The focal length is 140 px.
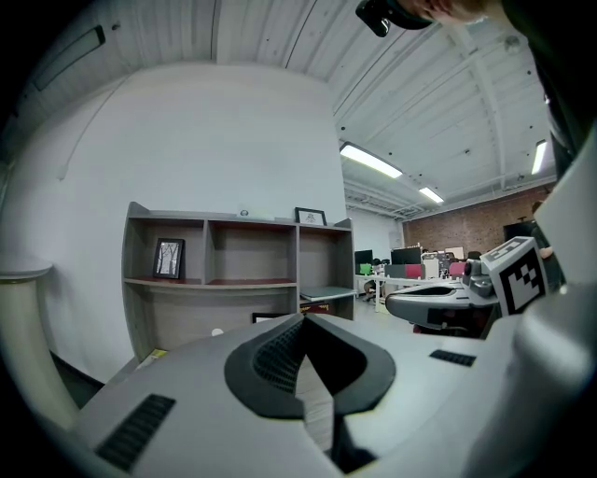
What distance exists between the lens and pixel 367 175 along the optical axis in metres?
2.627

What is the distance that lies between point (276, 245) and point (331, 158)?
2.084 feet

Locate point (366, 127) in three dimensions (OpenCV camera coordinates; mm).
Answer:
(908, -1602, 1545)

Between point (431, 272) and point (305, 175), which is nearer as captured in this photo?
point (305, 175)

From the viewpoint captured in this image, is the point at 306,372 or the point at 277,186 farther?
the point at 277,186

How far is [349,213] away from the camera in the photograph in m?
4.011

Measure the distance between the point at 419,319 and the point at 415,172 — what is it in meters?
3.606

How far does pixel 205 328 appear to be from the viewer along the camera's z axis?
0.452 m

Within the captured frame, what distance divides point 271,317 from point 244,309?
0.115 metres

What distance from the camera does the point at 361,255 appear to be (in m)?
3.220

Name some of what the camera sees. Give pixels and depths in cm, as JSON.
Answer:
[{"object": "shelf", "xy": [234, 272], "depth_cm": 52.8}]

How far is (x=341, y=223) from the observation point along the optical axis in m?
0.659

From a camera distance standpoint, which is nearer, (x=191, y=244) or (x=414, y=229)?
(x=191, y=244)

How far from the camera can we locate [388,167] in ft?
5.810

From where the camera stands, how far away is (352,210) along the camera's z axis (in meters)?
4.070

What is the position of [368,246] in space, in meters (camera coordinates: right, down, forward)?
(2.098, 0.150, 4.115)

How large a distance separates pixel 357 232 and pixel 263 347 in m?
4.328

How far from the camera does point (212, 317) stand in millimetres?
469
